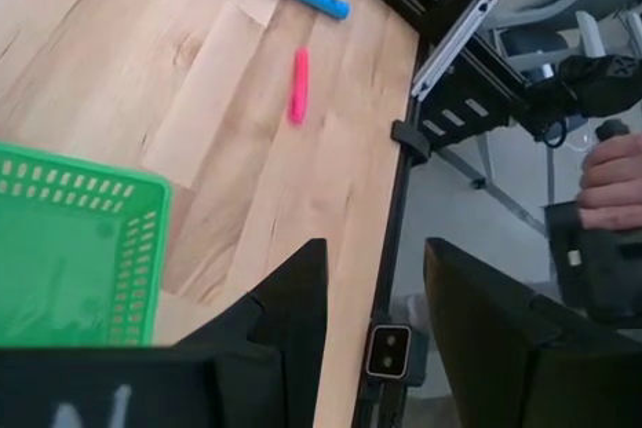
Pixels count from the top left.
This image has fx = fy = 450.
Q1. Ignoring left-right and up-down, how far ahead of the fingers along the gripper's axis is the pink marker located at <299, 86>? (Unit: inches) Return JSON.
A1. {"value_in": 14}

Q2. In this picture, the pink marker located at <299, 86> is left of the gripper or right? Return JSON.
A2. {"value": "left"}

